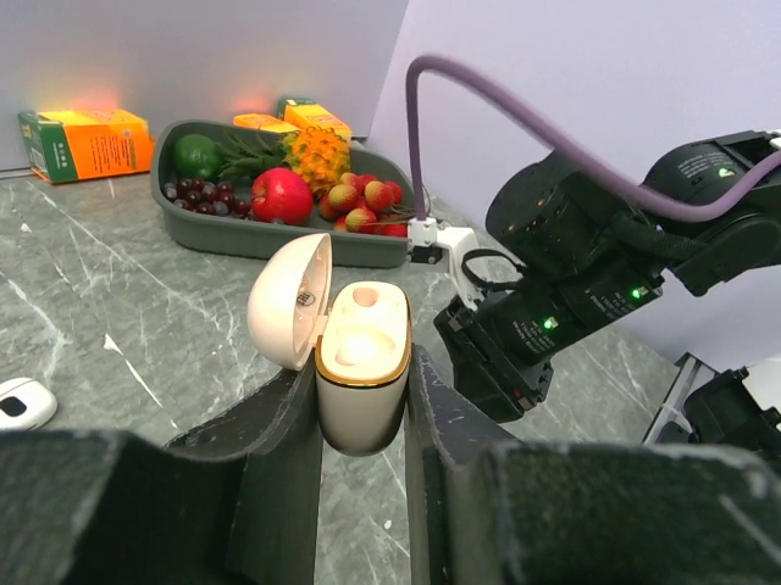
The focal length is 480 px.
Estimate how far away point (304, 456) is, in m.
0.10
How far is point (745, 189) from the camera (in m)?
0.24
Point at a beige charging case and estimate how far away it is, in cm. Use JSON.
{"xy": [359, 340], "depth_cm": 12.2}
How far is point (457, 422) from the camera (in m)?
0.09
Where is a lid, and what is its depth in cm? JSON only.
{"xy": [288, 297], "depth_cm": 10.5}
